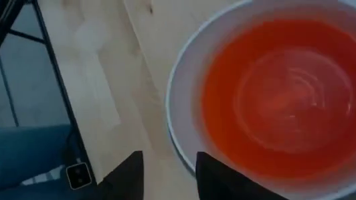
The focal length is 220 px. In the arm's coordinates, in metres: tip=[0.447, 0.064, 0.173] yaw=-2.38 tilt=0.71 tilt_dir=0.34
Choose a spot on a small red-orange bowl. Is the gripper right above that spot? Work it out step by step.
Small red-orange bowl: pixel (279, 93)
Going straight down, the gripper lands at: (249, 126)
Offset right in the picture ≈ 0.030 m
Offset up in the picture ≈ 0.036 m
Picture right, in the arm's axes = (cos(yaw), sin(yaw)) = (cos(-2.38), sin(-2.38)) = (-0.724, -0.690)
Picture up, in the arm's axes = (-sin(yaw), cos(yaw)) = (0.690, -0.724)
Move = offset right × picture right + offset up × picture up = 0.030 × (-0.724, -0.690) + 0.036 × (0.690, -0.724) = (0.003, -0.047) m
New position = tip + move = (0.447, 0.064) + (0.003, -0.047) = (0.450, 0.017) m
Distance to move = √(0.003² + (-0.047)²) = 0.047 m
Lined up (within 0.02 m)? 0.047 ≥ 0.02, so no
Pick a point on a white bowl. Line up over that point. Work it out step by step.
White bowl: pixel (188, 87)
Going straight down, the gripper lands at: (249, 126)
Offset right in the picture ≈ -0.036 m
Offset up in the picture ≈ 0.042 m
Picture right, in the arm's axes = (cos(yaw), sin(yaw)) = (cos(-2.38), sin(-2.38)) = (-0.724, -0.690)
Picture up, in the arm's axes = (-sin(yaw), cos(yaw)) = (0.690, -0.724)
Move = offset right × picture right + offset up × picture up = -0.036 × (-0.724, -0.690) + 0.042 × (0.690, -0.724) = (0.055, -0.006) m
New position = tip + move = (0.447, 0.064) + (0.055, -0.006) = (0.502, 0.058) m
Distance to move = √(0.055² + (-0.006)²) = 0.055 m
Lined up already (within 0.02 m)? 0.055 ≥ 0.02, so no
